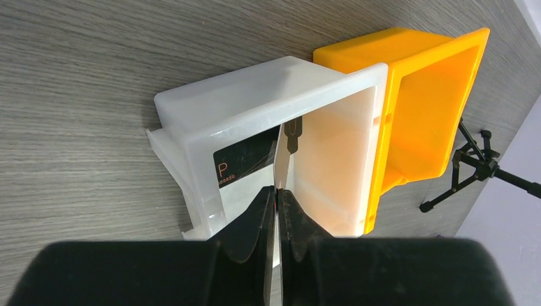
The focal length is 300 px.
Input: Any idea how far pixel (356, 206) is from pixel (291, 219)? Measure in millimeters. Roughly is fine.
Output: About 139 mm
Input: closer to camera: pixel (409, 259) or pixel (529, 195)?
Output: Pixel (409, 259)
Input: Camera distance of pixel (433, 249)? Measure in millimeters. Roughly is fine.
Output: About 33 mm
Input: the depth at pixel (140, 177)? Measure in millimeters. Roughly is fine.
Output: About 196 mm
Input: How much distance separates the camera from pixel (301, 38)? Measure in millimeters. Roughly is fine.
Output: About 219 mm
Input: Report the depth value at pixel (356, 206). Measure in millimeters. Roughly is fine.
Output: About 222 mm
Input: Range to pixel (291, 219)? Measure in millimeters. Roughly is fine.
Output: About 97 mm
Input: need distance pixel (433, 249) to pixel (529, 195)
Measure in millimeters. Roughly is fine.
Output: About 929 mm
